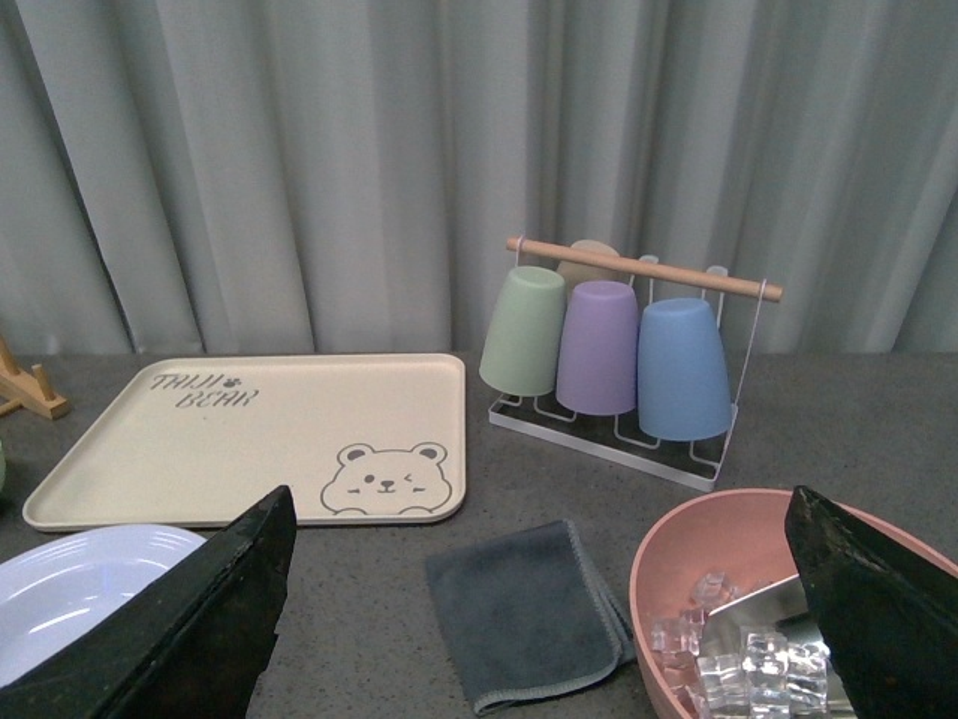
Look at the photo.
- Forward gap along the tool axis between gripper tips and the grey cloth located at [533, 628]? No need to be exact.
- About 7 in along the axis.
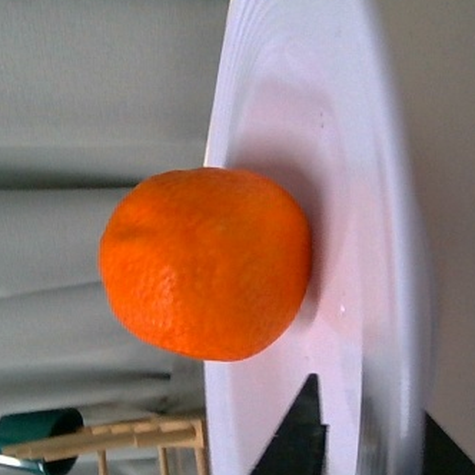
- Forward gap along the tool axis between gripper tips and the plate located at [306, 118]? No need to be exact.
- About 4 in along the axis.
